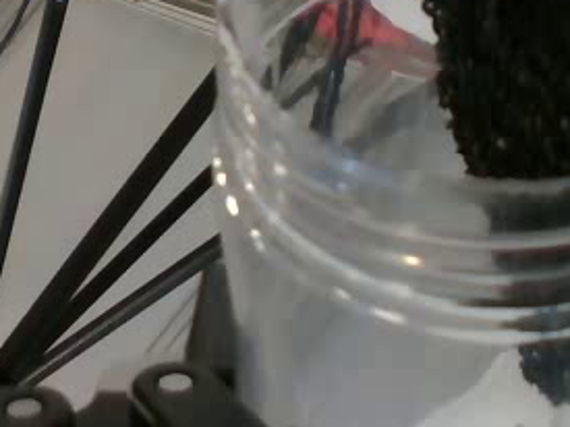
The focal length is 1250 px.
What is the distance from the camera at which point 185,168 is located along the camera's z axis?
150.3cm

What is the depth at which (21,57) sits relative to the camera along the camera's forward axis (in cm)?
249.7

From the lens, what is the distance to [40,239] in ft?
6.029

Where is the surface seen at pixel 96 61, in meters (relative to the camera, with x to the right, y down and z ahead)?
(-0.319, -0.258, 2.098)

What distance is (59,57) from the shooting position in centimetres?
226.1

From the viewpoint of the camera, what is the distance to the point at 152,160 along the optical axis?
95.4 centimetres

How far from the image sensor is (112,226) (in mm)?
951

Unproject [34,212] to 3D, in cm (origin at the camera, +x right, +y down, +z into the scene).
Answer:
(-38.8, 0.0, 192.5)

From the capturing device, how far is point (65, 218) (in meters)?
1.818

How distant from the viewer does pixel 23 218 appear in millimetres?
1936

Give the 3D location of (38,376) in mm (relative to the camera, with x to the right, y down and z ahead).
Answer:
(-181, 120, 926)

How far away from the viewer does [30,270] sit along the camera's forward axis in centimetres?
181.1
